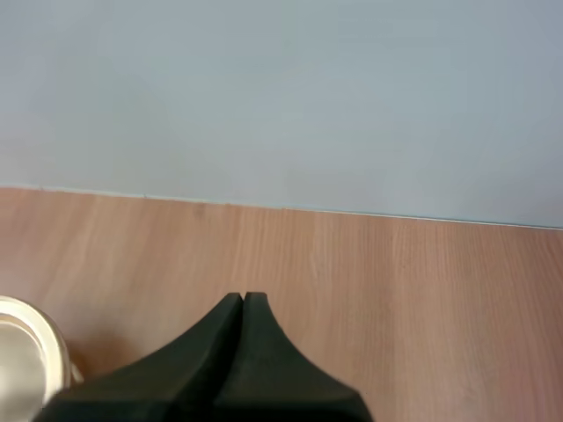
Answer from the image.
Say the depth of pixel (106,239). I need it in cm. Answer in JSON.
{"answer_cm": 37.9}
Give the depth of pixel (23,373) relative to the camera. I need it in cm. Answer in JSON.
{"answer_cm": 24.8}
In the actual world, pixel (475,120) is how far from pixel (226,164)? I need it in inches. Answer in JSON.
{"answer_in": 8.2}
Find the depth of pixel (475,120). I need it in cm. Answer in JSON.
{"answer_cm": 23.7}
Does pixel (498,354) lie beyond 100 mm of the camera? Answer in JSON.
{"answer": true}
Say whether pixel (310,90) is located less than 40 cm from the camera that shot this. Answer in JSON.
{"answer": true}
